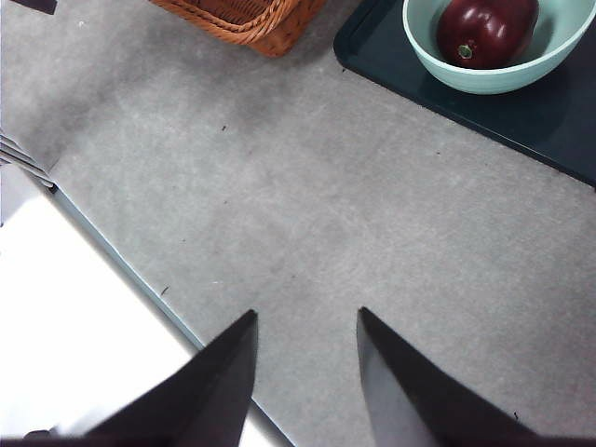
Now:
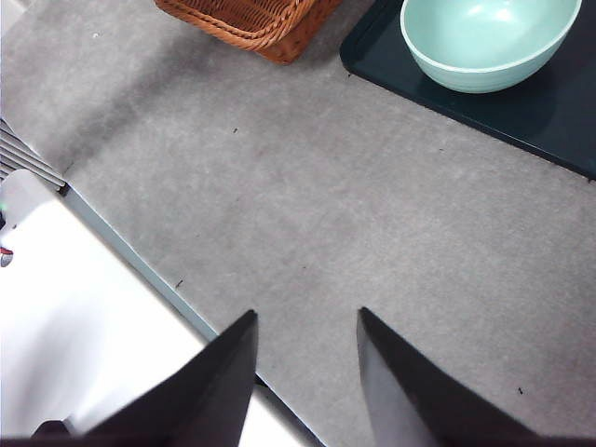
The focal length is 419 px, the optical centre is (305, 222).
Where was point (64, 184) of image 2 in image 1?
[53, 182]
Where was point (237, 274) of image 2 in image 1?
[223, 282]
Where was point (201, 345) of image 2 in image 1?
[190, 354]
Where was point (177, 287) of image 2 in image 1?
[162, 294]
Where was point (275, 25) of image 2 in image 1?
[263, 18]
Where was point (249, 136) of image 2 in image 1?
[238, 134]
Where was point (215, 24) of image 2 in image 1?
[201, 16]
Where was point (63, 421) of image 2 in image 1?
[49, 431]
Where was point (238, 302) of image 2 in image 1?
[225, 311]
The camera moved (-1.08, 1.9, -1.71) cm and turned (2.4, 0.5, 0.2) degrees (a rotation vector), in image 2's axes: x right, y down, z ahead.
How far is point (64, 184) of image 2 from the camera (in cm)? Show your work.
In image 1: (53, 182)
Lens distortion: small
With the camera's turn undone = (53, 182) rotated by (-2.4, -0.5, -0.2) degrees = (49, 200)
Shift in y = 200 - 184 = 16 px
Pixels from centre = 200 - 222 = -22 px
Depth = (focal length * move down - pixels from centre * move ahead) / shift = (419 * 1.9 - (-22) * (-1.71)) / 16 = (796.1 - 37.62) / 16 = 758.48 / 16 = 47.4 cm
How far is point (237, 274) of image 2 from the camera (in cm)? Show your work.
In image 1: (223, 282)
Lens distortion: small
With the camera's turn undone = (223, 282) rotated by (-2.4, -0.5, -0.2) degrees = (219, 300)
Shift in y = 300 - 274 = 26 px
Pixels from centre = 300 - 222 = 78 px
Depth = (focal length * move down - pixels from centre * move ahead) / shift = (419 * 1.9 - 78 * (-1.71)) / 26 = (796.1 - (-133.38)) / 26 = 929.48 / 26 = 35.7 cm
